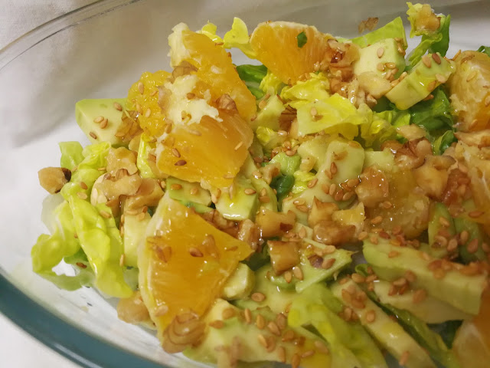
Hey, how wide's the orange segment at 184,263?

roughly 30 mm

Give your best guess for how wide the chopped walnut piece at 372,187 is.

roughly 11 mm

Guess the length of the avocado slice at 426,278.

roughly 40 mm

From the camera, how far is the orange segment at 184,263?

roughly 211 mm

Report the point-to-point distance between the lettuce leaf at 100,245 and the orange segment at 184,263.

roughly 37 mm

